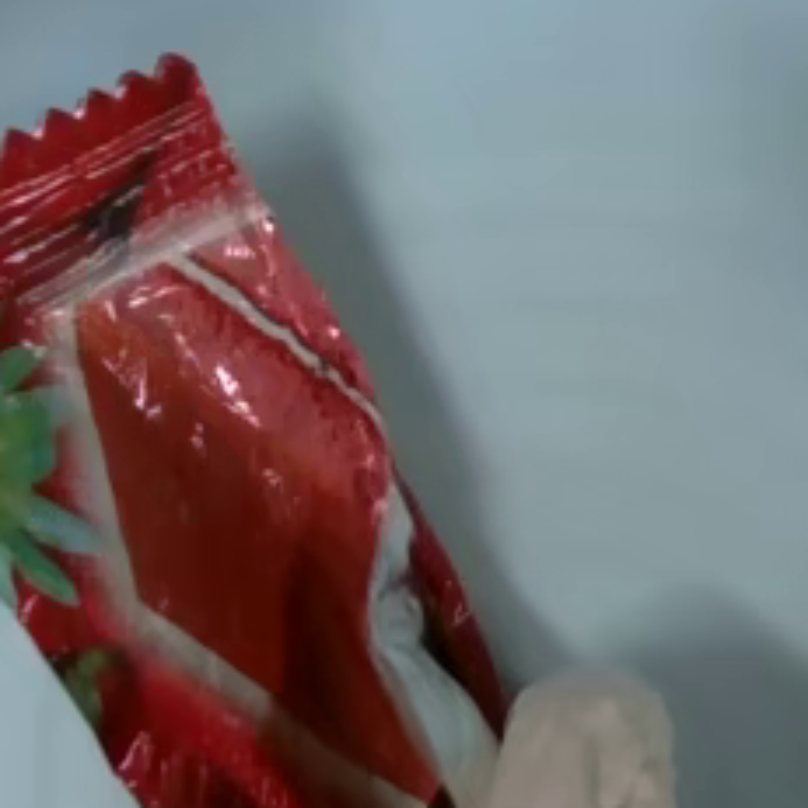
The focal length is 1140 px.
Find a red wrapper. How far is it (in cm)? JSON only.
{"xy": [64, 337], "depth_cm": 8.9}
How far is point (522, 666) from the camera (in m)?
0.101
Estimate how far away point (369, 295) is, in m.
0.096
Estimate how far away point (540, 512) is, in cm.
10.0
